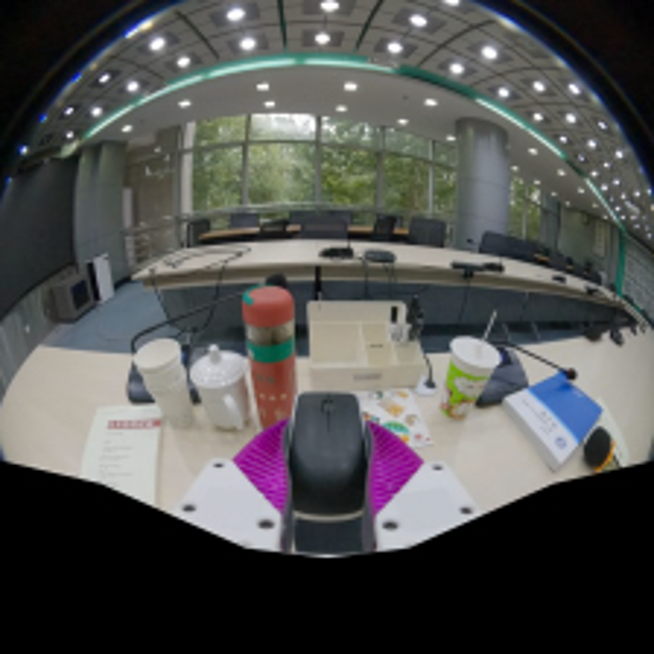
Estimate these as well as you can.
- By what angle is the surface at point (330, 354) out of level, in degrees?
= 40
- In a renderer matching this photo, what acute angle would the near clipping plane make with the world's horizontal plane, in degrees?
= 63
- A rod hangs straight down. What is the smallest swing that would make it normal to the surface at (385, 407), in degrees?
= 1
